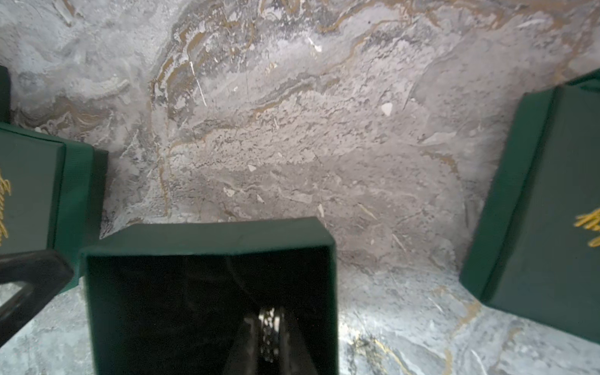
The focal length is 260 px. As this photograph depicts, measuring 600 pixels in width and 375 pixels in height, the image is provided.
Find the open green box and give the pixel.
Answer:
[205, 237]

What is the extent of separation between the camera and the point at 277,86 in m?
0.144

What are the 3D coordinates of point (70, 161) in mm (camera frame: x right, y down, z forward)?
(-131, -14, 131)

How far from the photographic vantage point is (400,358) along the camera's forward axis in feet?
0.473

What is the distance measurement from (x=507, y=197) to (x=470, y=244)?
0.090 ft

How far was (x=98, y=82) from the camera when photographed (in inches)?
6.25

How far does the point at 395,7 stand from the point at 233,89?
0.094m

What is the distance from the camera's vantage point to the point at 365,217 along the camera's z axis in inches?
5.59

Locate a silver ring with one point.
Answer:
[269, 336]

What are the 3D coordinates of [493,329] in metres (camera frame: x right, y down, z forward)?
(0.092, 0.064, 0.138)

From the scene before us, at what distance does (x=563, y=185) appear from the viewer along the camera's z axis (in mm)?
112

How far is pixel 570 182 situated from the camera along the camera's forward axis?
0.367ft

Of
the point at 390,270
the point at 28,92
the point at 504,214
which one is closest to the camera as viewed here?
the point at 504,214

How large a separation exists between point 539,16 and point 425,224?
0.100 metres

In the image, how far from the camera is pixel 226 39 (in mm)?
146

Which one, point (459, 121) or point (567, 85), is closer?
point (567, 85)

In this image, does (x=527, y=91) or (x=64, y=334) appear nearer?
(x=527, y=91)

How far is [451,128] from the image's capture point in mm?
134

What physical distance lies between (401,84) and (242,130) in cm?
8.8
